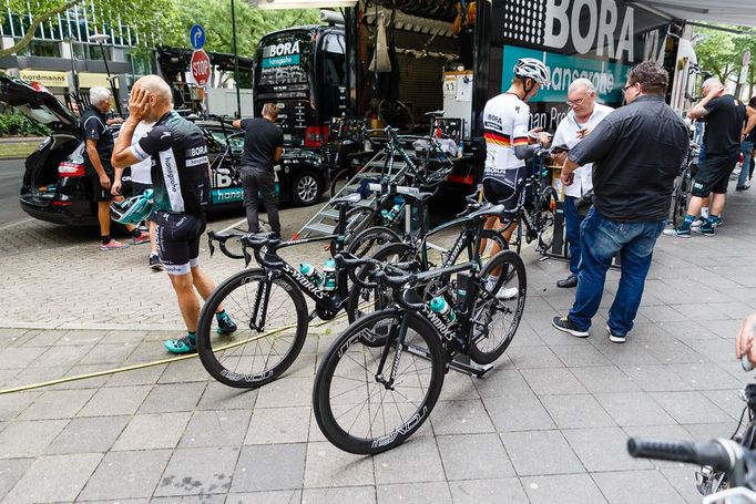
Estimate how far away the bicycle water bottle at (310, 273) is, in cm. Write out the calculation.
Edges: (299, 263), (321, 284)
True span: about 20.6 cm
Apparent span = sqrt((321 - 299)^2 + (284 - 263)^2) = 30 px
Focal length: about 520 px
Distance = focal length * true span / apparent span = 520 * 20.6 / 30 = 357.1 cm
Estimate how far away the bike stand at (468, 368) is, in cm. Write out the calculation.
Edges: (451, 360), (489, 371)
True span: about 27.5 cm
Apparent span = sqrt((489 - 451)^2 + (371 - 360)^2) = 40 px
Distance = focal length * true span / apparent span = 520 * 27.5 / 40 = 357.5 cm
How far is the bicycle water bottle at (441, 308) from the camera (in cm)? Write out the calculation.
Edges: (433, 297), (451, 324)
True span: about 19.2 cm
Apparent span = sqrt((451 - 433)^2 + (324 - 297)^2) = 32 px
Distance = focal length * true span / apparent span = 520 * 19.2 / 32 = 312.0 cm
